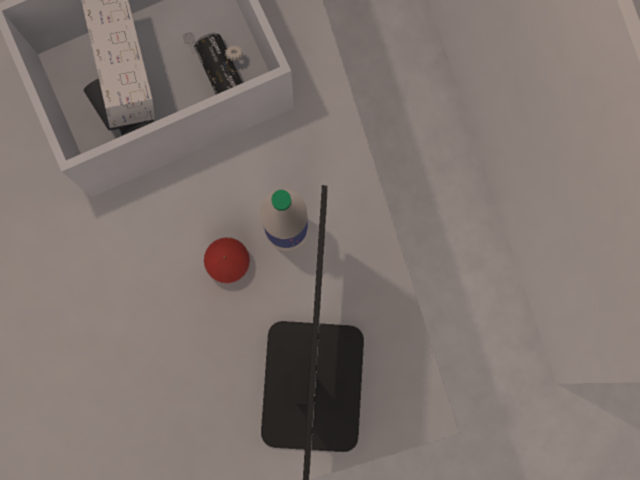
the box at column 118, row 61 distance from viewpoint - 1.64 m.
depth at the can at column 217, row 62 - 1.80 m.
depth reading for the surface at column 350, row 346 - 1.77 m.
